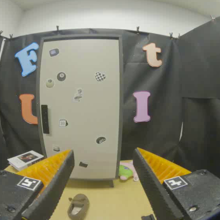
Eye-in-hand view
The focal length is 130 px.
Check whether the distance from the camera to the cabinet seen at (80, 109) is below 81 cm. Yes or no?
yes
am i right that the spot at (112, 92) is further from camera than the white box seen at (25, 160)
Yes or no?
no
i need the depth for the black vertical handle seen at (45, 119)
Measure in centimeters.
The camera is 53.4 cm from the black vertical handle seen at (45, 119).
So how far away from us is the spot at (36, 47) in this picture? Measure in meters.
That's 1.010 m.
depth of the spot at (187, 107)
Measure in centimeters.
I'd say 118.1 cm.
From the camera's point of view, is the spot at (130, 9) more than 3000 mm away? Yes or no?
no
